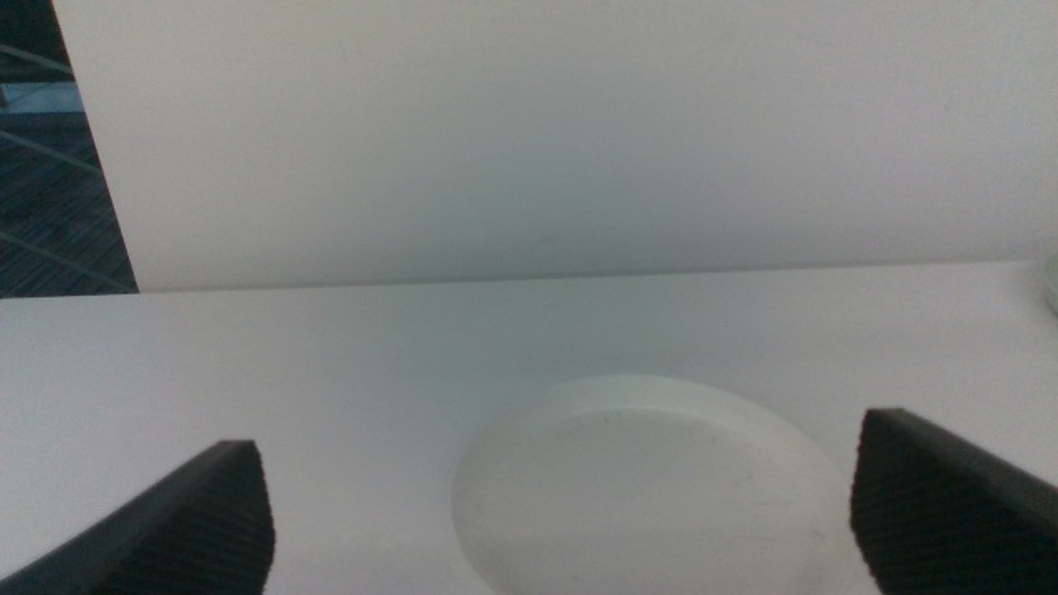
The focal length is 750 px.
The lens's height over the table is 0.260 m.
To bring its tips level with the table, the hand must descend 0.178 m.
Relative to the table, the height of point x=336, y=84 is 0.139 m.
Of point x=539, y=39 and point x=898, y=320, point x=898, y=320 is lower.
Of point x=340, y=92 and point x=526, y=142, point x=340, y=92 is higher.
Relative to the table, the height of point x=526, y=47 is 0.162 m.
